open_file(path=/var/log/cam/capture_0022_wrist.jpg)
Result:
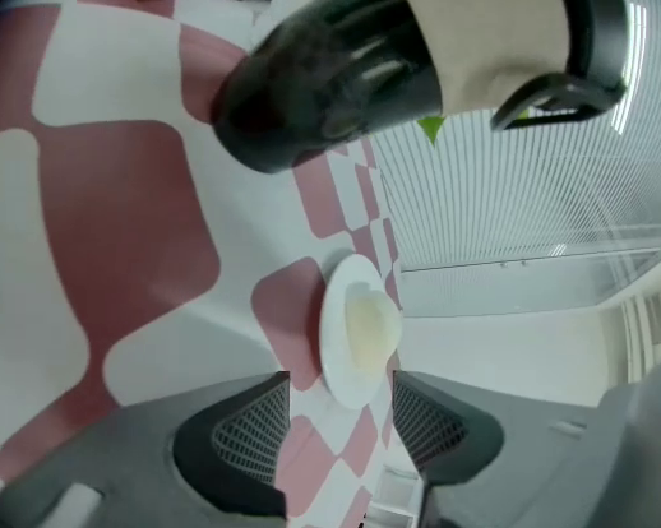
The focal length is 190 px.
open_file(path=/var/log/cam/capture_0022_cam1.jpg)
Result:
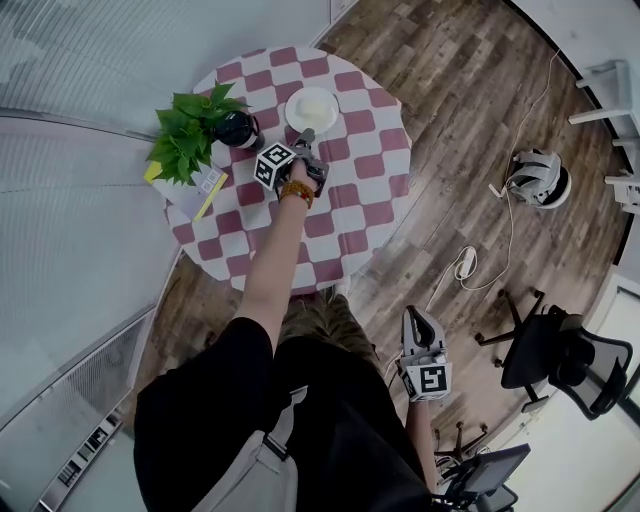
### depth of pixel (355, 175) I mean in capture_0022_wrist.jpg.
25.1 cm

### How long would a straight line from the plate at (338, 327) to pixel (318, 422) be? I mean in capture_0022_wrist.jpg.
8.0 cm

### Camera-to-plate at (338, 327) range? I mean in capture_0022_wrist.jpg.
15.3 cm

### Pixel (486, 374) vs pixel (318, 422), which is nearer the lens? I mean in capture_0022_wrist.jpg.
pixel (318, 422)

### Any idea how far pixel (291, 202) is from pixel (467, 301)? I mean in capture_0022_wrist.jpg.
157.2 cm

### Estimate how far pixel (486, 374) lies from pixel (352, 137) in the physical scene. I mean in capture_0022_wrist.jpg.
224.3 cm

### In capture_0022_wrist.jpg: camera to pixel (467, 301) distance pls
124.0 cm

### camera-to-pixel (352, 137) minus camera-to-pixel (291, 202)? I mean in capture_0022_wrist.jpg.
-5.2 cm

